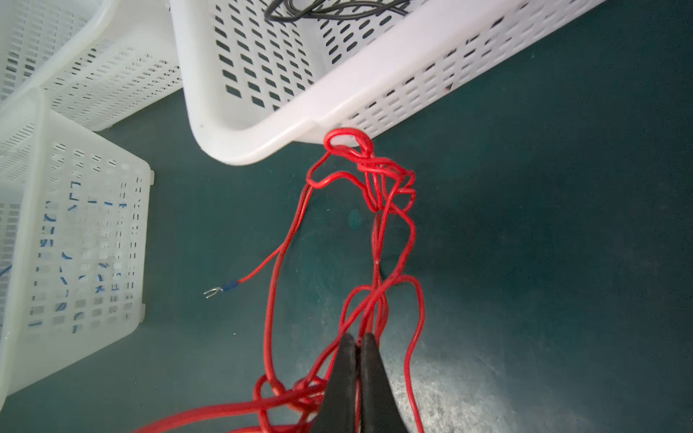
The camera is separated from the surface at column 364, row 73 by 8.0 centimetres.
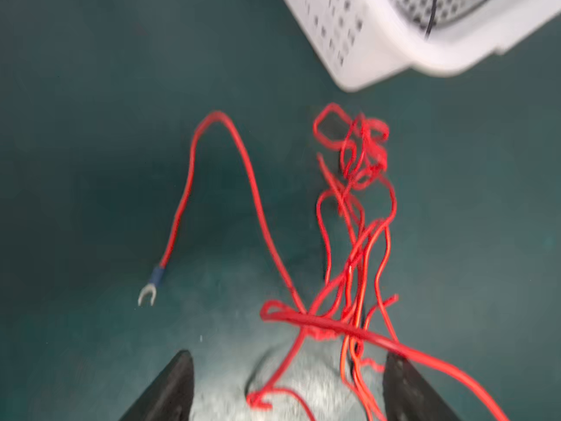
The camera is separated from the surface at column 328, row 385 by 21.0 centimetres.
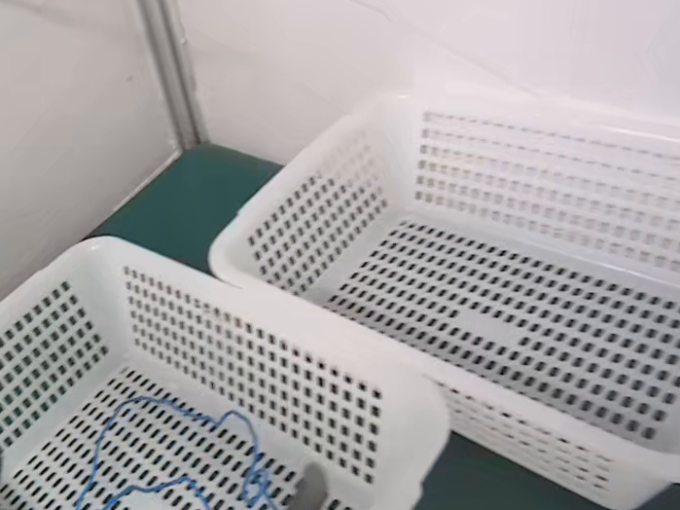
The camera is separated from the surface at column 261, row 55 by 73.4 centimetres.
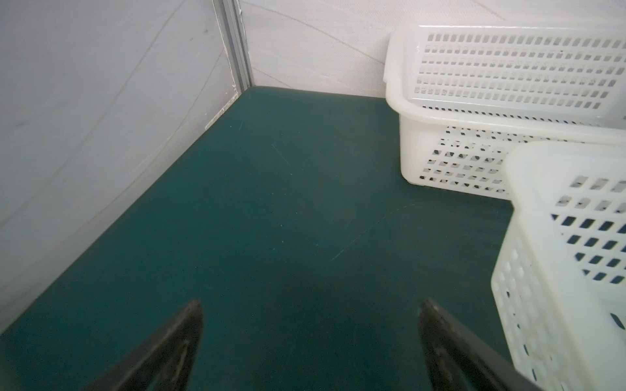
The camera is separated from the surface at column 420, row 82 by 36.3 centimetres.
